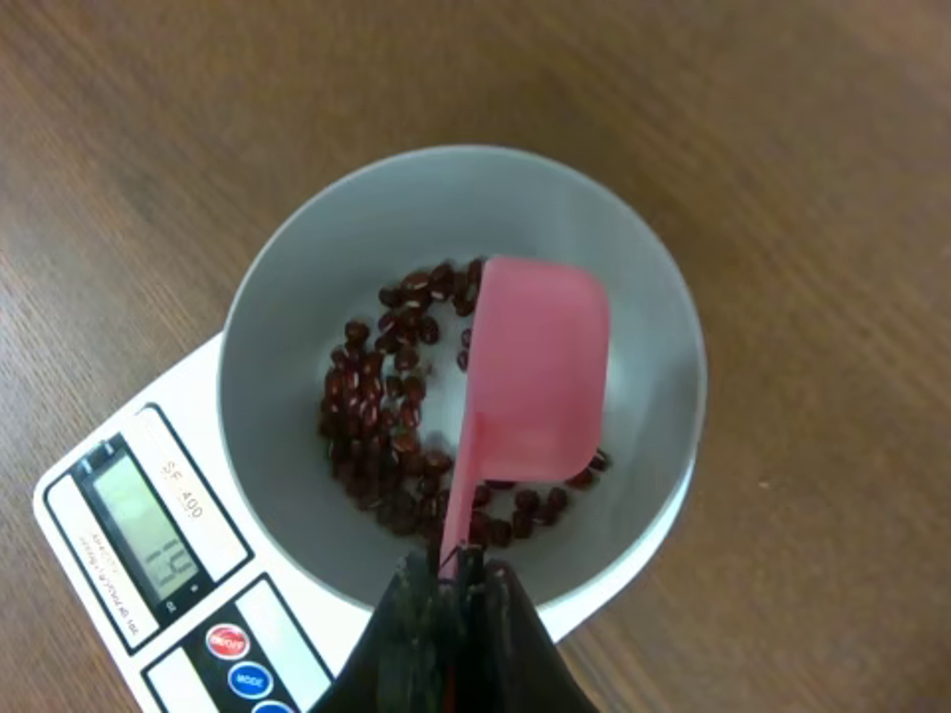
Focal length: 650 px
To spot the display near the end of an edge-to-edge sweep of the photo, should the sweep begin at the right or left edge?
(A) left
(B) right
B

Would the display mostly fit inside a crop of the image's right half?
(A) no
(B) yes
A

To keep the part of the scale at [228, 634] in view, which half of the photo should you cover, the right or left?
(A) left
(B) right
B

